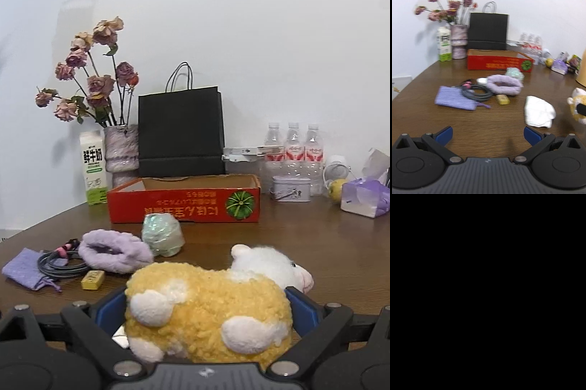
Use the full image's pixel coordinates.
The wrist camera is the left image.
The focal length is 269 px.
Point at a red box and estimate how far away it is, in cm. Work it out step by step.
Pixel: (185, 202)
Edge pixels: (107, 199), (259, 198)
Size in pixels = sqrt((259 - 107)**2 + (199 - 198)**2) = 152 px
Actual size ~ 32.7 cm
Distance = focal length * actual size / size in pixels = 269 * 32.7 / 152 = 57.9 cm
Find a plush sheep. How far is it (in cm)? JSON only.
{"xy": [210, 312], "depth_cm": 11.3}
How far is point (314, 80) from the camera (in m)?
0.73
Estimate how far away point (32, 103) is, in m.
0.91
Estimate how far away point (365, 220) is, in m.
0.53
